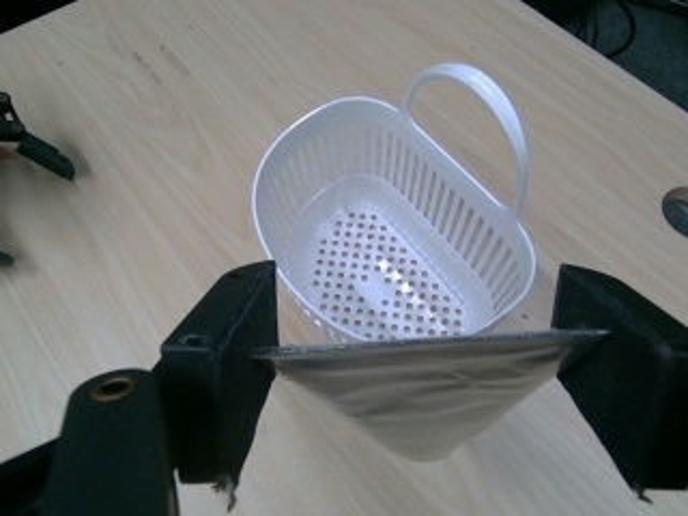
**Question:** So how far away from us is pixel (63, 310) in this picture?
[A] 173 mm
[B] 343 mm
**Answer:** B

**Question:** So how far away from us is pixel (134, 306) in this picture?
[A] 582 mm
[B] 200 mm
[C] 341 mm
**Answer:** C

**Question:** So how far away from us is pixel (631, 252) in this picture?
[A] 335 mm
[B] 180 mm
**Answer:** A

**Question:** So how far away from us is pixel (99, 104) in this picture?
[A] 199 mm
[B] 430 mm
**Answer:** B

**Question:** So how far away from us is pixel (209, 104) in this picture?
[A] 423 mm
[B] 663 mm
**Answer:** A

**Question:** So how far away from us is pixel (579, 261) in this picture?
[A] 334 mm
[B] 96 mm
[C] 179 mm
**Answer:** A

